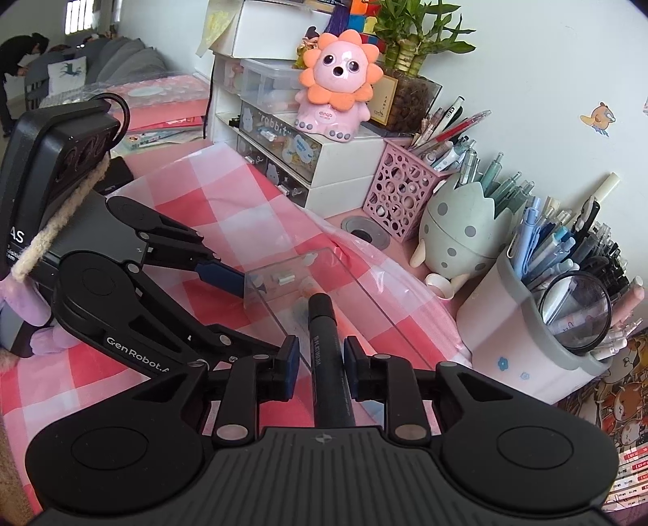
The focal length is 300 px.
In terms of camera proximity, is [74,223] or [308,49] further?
[308,49]

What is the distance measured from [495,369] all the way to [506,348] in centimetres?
2.2

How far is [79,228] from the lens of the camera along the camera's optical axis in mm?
120

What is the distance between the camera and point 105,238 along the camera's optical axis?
133mm

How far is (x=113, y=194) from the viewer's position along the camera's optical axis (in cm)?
27.0

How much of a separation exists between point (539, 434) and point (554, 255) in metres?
0.189

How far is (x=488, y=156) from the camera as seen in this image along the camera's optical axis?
284 mm

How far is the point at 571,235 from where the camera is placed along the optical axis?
0.574ft

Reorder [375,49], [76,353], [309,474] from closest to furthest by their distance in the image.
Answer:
[309,474], [76,353], [375,49]

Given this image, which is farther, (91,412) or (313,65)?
(313,65)

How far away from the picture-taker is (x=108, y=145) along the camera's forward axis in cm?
13.9

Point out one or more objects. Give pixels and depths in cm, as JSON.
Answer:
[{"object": "box", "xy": [364, 291], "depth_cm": 27.6}, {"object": "black pen", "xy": [328, 364], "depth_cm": 13.0}]

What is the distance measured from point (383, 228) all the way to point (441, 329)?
0.147 metres

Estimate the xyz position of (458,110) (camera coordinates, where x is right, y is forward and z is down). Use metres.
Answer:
(0.146, 0.270, -0.178)

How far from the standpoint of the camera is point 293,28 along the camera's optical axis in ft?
0.845

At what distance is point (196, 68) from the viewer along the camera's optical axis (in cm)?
63.0

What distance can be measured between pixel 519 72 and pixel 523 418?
1.096ft

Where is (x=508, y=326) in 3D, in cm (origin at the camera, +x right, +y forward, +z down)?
(14.8, 20.9, 4.2)
